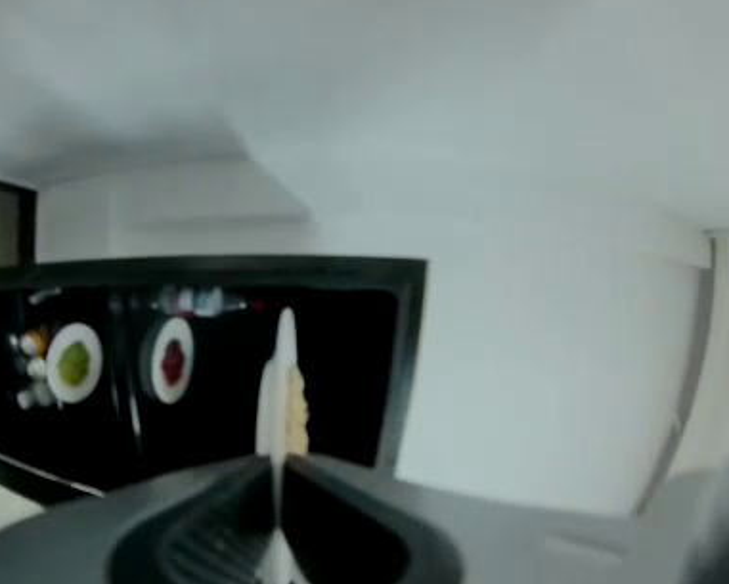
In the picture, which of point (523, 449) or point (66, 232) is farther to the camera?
point (523, 449)

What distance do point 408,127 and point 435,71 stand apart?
169 millimetres

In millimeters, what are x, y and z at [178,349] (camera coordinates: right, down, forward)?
(-334, 105, 445)

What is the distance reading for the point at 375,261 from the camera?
12.29 inches

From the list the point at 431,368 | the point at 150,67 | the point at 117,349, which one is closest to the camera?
the point at 150,67

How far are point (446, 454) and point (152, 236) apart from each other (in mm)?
1026

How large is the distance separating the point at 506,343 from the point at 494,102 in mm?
602

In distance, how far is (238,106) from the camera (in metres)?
0.43

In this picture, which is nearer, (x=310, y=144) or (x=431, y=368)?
(x=310, y=144)

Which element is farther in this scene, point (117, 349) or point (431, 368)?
point (431, 368)

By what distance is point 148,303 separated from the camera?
19.31 inches

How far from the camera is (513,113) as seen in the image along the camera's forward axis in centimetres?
49.0

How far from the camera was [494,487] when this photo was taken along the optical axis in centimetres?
87.1

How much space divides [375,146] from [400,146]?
0.180ft

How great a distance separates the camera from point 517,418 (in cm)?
85.6

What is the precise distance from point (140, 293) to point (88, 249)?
0.29 m

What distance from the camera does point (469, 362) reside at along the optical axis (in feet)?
2.62

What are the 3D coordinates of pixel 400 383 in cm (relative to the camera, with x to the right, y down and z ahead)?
(4.5, 10.4, 33.3)

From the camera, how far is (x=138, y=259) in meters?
0.26

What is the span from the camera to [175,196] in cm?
59.0

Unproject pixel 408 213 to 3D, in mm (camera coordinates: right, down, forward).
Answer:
(110, -190, 720)

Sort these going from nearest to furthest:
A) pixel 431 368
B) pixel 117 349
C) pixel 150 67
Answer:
pixel 150 67 < pixel 117 349 < pixel 431 368

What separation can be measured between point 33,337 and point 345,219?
2.534ft
